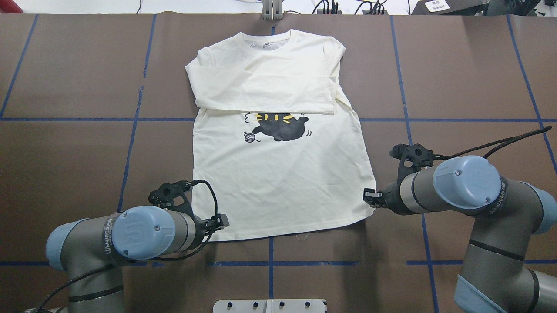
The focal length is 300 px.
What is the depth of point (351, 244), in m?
0.78
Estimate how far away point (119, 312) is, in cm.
46.2
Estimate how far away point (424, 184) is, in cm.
49.0
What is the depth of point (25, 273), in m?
0.74
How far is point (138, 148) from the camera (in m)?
0.86
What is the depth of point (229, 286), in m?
0.74
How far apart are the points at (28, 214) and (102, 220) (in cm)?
49.7
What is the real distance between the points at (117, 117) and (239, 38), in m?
0.45
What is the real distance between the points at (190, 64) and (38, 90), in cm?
46.3
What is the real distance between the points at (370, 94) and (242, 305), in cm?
68.8
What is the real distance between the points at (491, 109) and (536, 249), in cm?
40.6
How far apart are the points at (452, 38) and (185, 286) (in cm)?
111.4
